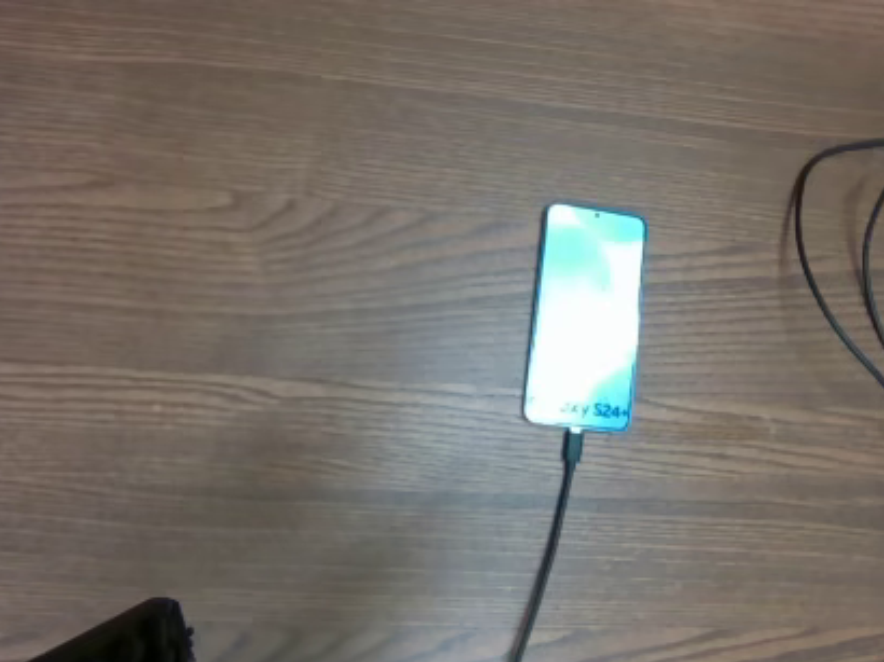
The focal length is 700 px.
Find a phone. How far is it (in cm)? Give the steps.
Location: (583, 348)
Edges: (575, 427), (599, 210)
Span in pixels = √((599 - 575)² + (427 - 210)²) = 218 px
Actual span ≈ 15.5 cm
Depth = focal length × actual span / span in pixels = 700 × 15.5 / 218 = 49.8 cm
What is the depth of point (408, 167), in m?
0.488
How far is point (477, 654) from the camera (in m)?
0.463
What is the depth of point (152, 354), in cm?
44.3
